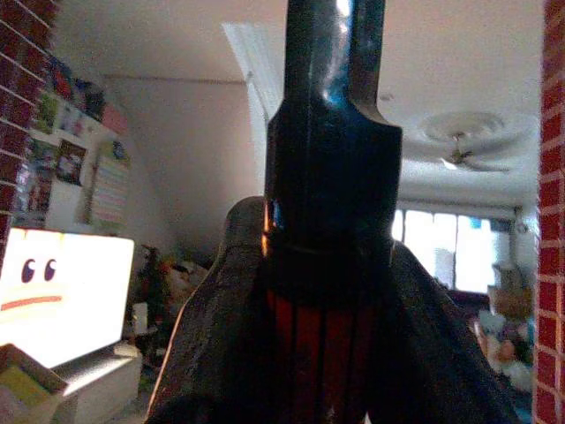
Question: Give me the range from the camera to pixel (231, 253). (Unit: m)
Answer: 0.068 m.

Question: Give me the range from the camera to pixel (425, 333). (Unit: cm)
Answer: 5.6 cm.

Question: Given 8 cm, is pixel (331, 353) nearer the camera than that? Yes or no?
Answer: Yes.

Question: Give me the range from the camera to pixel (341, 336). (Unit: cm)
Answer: 6.1 cm.

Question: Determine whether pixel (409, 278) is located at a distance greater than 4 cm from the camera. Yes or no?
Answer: Yes.

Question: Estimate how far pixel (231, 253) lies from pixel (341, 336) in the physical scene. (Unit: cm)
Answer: 2.5 cm.

